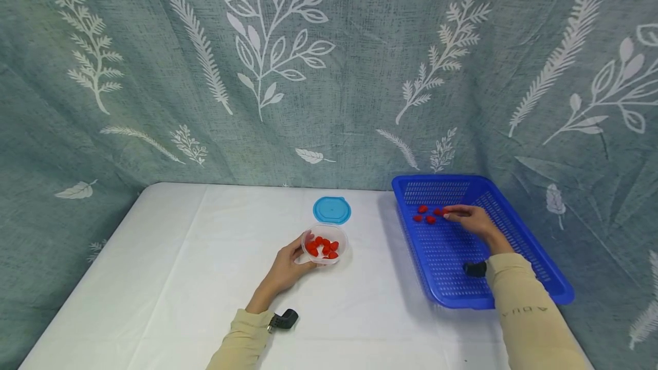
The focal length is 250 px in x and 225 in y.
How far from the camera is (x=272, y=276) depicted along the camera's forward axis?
0.50 metres

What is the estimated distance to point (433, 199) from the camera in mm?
691

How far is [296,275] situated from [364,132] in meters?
0.38

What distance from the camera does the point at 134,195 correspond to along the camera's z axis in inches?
27.57

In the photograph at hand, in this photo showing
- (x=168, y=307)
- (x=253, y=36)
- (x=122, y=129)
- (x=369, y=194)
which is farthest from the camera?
(x=369, y=194)

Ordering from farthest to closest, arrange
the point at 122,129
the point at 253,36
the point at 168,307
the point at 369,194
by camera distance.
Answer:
the point at 369,194, the point at 122,129, the point at 168,307, the point at 253,36

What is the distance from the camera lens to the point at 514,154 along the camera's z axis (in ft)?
1.86

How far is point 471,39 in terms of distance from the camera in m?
0.42

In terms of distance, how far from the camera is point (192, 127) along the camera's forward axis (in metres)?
0.57

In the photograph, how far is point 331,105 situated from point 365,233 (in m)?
0.35

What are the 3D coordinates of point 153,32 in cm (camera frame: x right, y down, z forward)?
(-27.0, -27.3, 41.0)

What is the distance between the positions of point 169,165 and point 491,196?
0.84 m

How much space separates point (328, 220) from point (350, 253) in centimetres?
11.5

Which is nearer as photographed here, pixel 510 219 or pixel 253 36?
pixel 253 36

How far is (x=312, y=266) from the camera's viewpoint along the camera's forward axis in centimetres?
54.3

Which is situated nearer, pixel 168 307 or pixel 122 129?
pixel 168 307

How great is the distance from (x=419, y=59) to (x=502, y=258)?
0.42 meters

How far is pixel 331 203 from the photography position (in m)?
0.71

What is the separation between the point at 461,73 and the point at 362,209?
0.40 meters

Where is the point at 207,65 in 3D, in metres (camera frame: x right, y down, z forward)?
(-0.201, -0.233, 0.449)

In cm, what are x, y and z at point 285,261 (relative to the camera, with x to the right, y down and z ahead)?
(-7.3, 17.4, 51.9)

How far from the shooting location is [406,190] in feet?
2.19

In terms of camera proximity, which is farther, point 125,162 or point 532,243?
point 125,162
